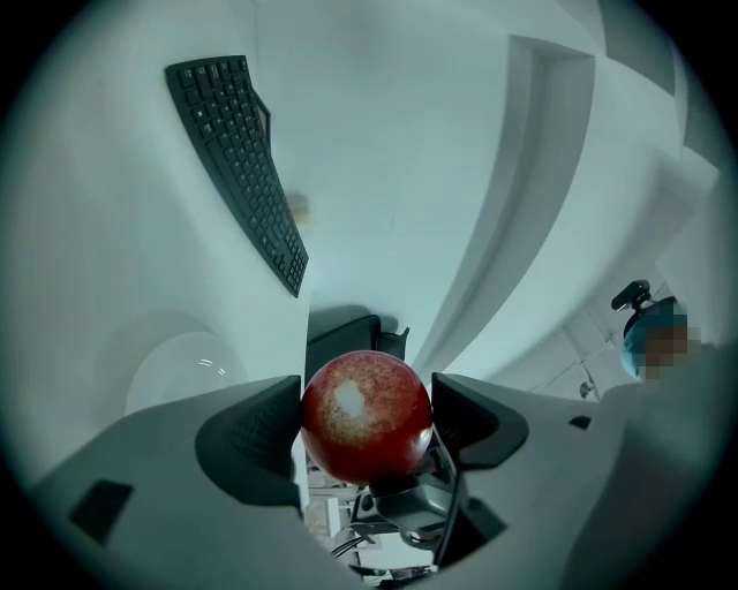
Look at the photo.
less depth (point (232, 234) vs point (398, 174)) = point (232, 234)
foreground pick, point (330, 309) vs point (315, 237) = point (315, 237)
depth difference (point (306, 290) farther than point (306, 244)) (cm) = 8.7
measured distance point (232, 234) to point (306, 290) (cm) = 38.1
point (315, 237) / point (330, 309) distance (cm) = 31.8
